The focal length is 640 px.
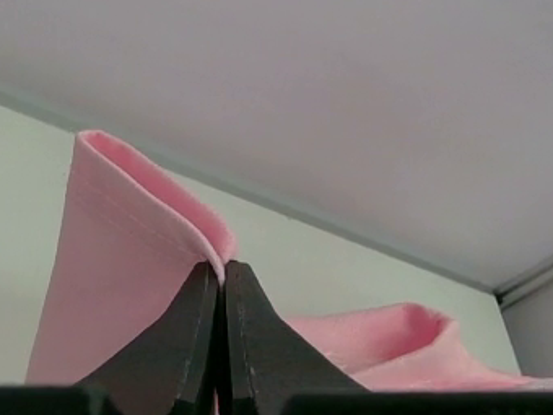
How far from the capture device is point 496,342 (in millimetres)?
948

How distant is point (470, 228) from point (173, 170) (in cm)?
44.2

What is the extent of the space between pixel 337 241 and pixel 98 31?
410mm

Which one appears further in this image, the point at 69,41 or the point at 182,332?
the point at 69,41

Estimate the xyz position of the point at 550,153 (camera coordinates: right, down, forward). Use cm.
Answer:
(34.2, -6.7, 82.1)

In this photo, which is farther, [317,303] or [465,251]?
[465,251]

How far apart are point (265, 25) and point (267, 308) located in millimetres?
558

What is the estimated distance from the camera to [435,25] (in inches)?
25.69

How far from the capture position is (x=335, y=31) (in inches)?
25.45

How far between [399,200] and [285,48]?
30.6 centimetres

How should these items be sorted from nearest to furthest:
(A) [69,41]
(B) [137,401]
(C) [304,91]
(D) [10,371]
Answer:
(B) [137,401], (D) [10,371], (A) [69,41], (C) [304,91]

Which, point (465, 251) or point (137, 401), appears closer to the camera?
point (137, 401)

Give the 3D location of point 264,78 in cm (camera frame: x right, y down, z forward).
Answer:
(-1.4, -13.8, 68.5)

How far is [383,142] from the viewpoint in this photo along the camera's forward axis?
77.9cm

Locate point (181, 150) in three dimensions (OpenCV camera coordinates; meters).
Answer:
(-0.115, -0.068, 0.759)

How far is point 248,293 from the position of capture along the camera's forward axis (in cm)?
12.0

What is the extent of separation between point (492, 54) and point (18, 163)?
19.80 inches

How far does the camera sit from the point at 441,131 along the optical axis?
0.772 m

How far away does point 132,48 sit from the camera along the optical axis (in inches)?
25.17

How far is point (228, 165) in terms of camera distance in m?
0.786

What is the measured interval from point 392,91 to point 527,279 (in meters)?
0.481

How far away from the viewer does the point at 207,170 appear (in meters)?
0.783

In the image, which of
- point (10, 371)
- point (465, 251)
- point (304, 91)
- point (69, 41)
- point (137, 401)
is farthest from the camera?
point (465, 251)
